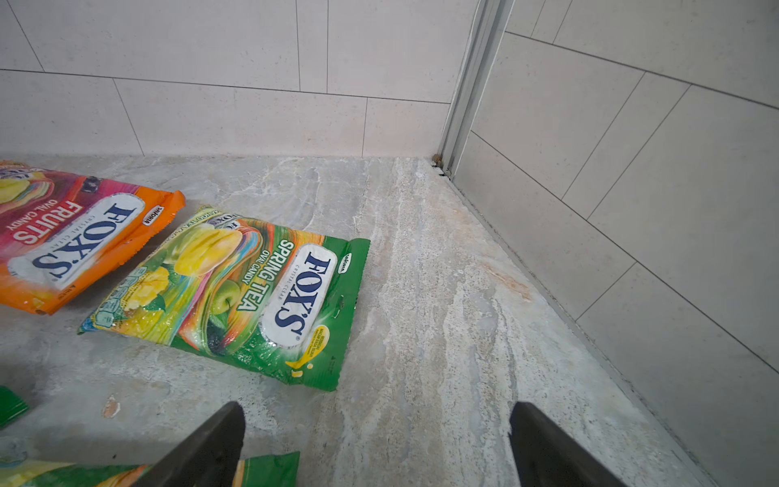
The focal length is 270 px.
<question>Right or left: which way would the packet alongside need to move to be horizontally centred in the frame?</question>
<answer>right</answer>
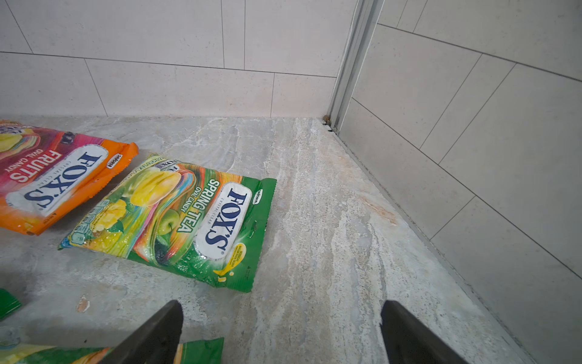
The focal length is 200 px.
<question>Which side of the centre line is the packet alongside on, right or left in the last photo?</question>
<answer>left</answer>
